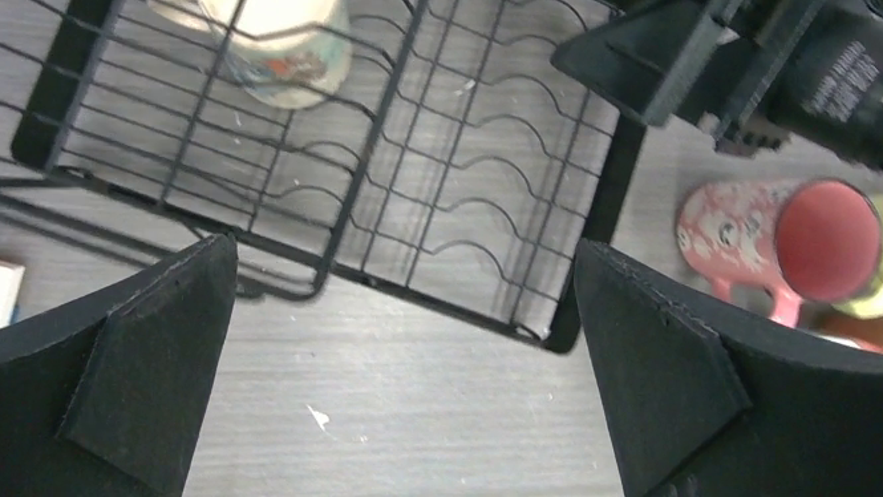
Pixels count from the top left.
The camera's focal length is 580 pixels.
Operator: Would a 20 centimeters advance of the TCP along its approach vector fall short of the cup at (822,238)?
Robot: No
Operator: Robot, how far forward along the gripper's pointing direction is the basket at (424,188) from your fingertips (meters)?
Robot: 0.203 meters
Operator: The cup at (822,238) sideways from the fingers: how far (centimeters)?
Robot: 31.1 centimeters right
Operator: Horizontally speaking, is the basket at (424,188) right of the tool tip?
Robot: Yes
